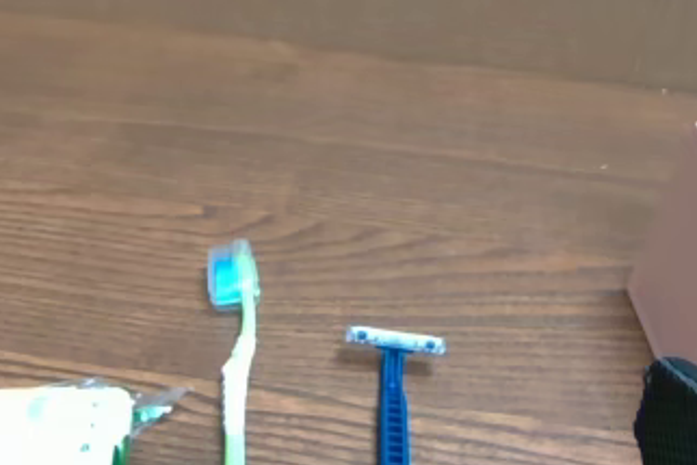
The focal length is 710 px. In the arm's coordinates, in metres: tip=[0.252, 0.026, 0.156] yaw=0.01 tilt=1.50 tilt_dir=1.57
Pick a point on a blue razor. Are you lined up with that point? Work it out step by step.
Blue razor: pixel (397, 344)
Spot straight below the gripper: below the image
Gap right in the image ≈ 0.060 m
Gap up in the image ≈ 0.157 m
Image right, in the arm's axes = (cos(yaw), sin(yaw)) = (cos(0.01), sin(0.01)) = (1.000, 0.010)
Image up, in the arm's axes = (-sin(yaw), cos(yaw)) = (-0.010, 1.000)
Move = gap right × image right + gap up × image up = 0.060 × (1.000, 0.010) + 0.157 × (-0.010, 1.000) = (0.058, 0.158) m
New position = tip + move = (0.252, 0.026) + (0.058, 0.158) = (0.310, 0.184) m
Length of the move = √(0.058² + 0.158²) = 0.168 m
Lined up (within 0.02 m)? 0.168 ≥ 0.02, so no
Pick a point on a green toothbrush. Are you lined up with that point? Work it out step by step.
Green toothbrush: pixel (234, 280)
Spot straight below the gripper: below the image
Gap right in the image ≈ -0.015 m
Gap up in the image ≈ 0.195 m
Image right, in the arm's axes = (cos(yaw), sin(yaw)) = (cos(0.01), sin(0.01)) = (1.000, 0.010)
Image up, in the arm's axes = (-sin(yaw), cos(yaw)) = (-0.010, 1.000)
Move = gap right × image right + gap up × image up = -0.015 × (1.000, 0.010) + 0.195 × (-0.010, 1.000) = (-0.017, 0.195) m
New position = tip + move = (0.252, 0.026) + (-0.017, 0.195) = (0.235, 0.221) m
Length of the move = √((-0.017)² + 0.195²) = 0.196 m
Lined up (within 0.02 m)? 0.196 ≥ 0.02, so no
